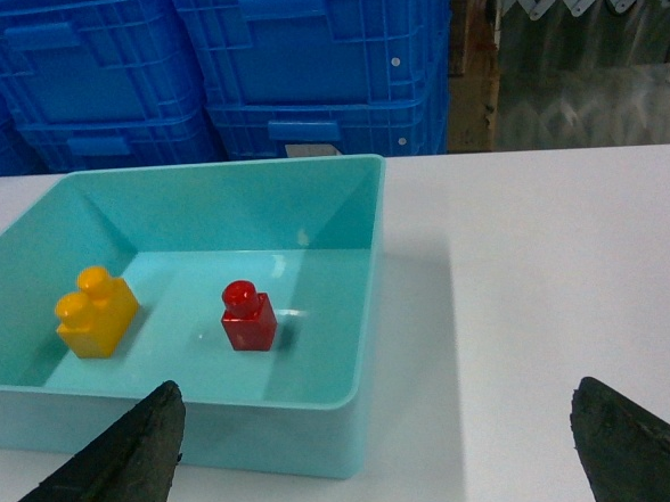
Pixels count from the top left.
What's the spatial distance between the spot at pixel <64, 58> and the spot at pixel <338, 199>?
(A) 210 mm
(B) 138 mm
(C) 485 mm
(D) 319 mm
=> (C)
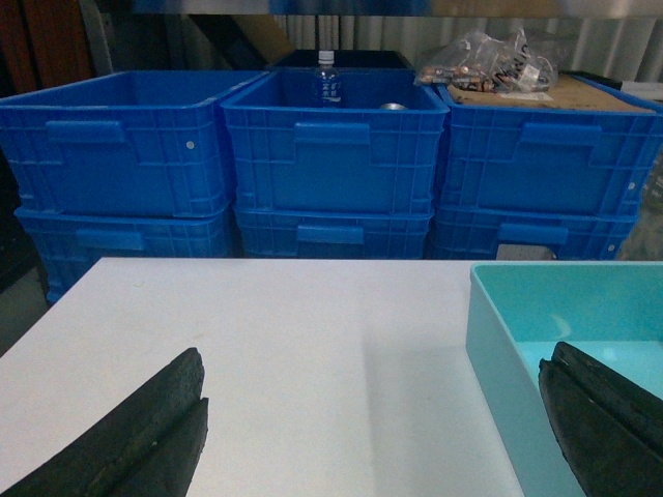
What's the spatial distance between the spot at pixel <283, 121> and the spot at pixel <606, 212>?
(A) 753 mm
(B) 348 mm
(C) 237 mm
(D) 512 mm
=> (D)
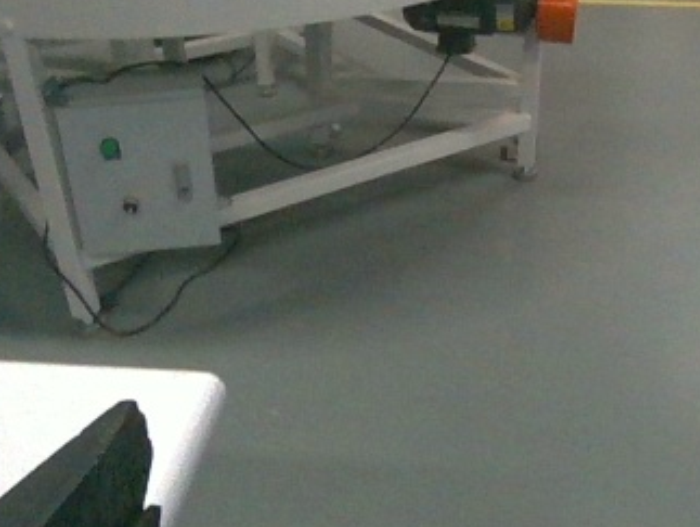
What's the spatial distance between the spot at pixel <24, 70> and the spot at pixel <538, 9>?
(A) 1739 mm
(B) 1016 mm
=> (B)
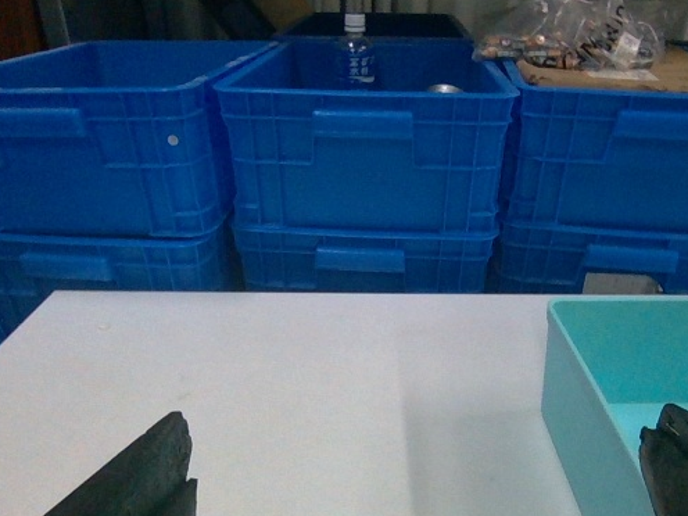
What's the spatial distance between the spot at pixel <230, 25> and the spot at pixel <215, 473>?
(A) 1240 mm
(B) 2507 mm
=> (A)
